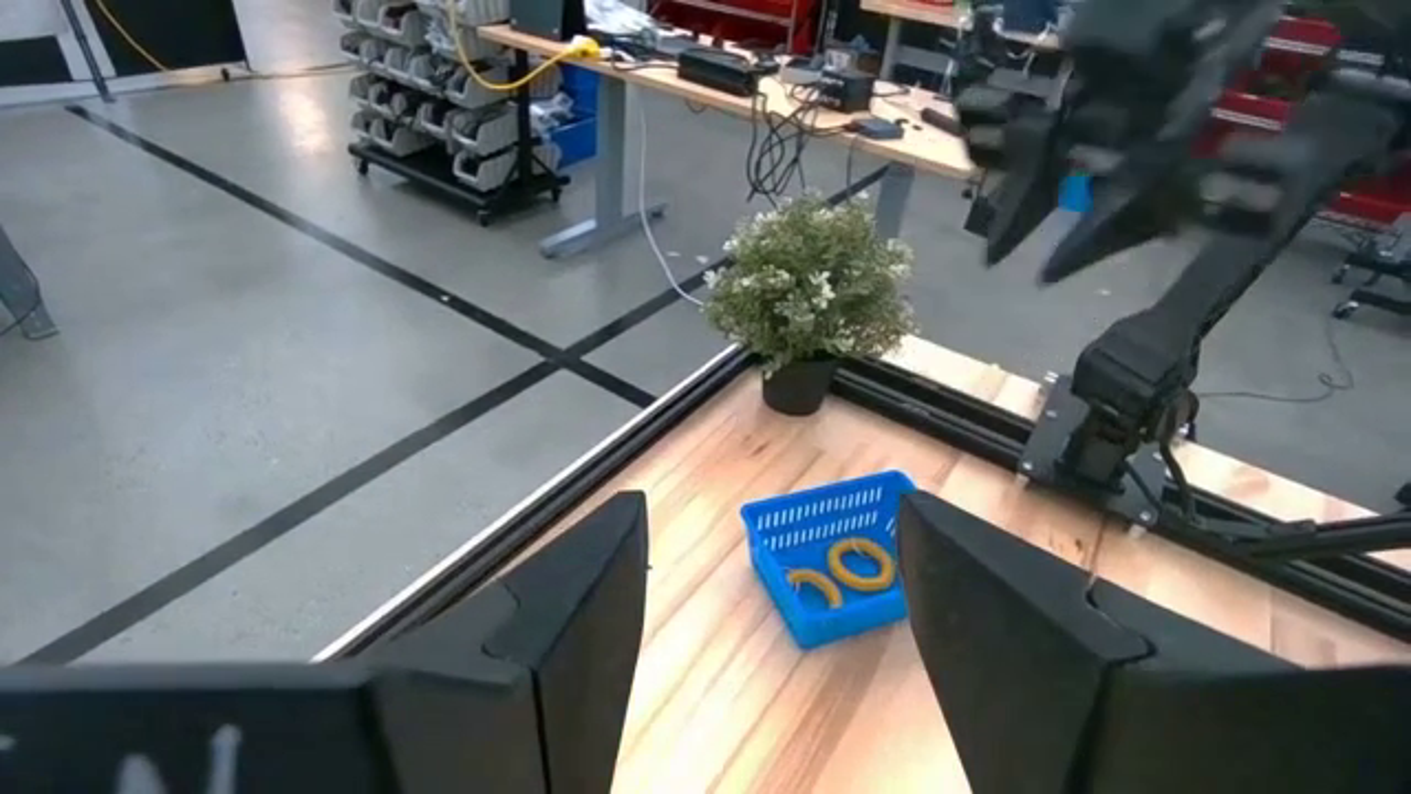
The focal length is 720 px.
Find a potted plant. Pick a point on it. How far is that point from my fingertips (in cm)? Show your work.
Where the fingertips would meet: pixel (777, 528), depth ≈ 11.0 cm
Potted plant: pixel (814, 298), depth ≈ 62.1 cm
Ahead = object depth - fingertip depth = 62.1 - 11.0 = 51.1 cm
Right of the fingertips ≈ 8.0 cm
Down from the fingertips ≈ -11.0 cm
Total distance = sqrt(ahead^2 + right^2 + down^2) = sqrt(51.1^2 + 8.0^2 + (-11.0)^2) = 52.9 cm
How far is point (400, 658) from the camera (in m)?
0.060
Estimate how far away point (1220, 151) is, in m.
0.339
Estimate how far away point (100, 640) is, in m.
1.367
